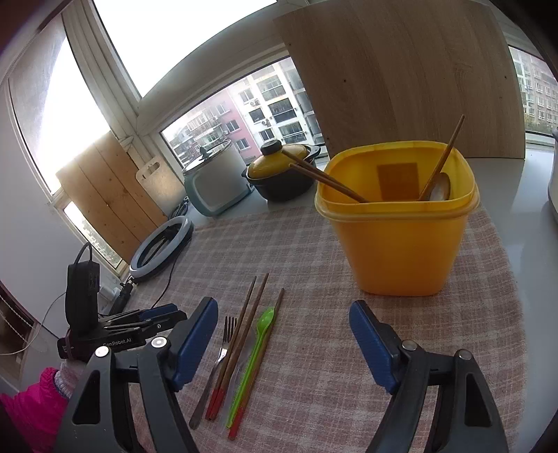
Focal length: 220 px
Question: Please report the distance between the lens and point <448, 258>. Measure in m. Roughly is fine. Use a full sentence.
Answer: Looking through the camera, point <448, 258> is about 0.15 m away.

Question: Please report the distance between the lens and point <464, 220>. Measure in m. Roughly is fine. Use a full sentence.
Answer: Looking through the camera, point <464, 220> is about 0.12 m away.

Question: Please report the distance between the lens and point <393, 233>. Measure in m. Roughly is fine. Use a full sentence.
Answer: Looking through the camera, point <393, 233> is about 0.15 m away.

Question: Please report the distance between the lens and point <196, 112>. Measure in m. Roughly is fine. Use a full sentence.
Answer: Looking through the camera, point <196, 112> is about 0.60 m away.

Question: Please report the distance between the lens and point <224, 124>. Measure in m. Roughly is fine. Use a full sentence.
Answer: Looking through the camera, point <224, 124> is about 0.62 m away.

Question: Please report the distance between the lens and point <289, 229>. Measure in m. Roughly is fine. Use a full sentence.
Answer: Looking through the camera, point <289, 229> is about 0.40 m away.

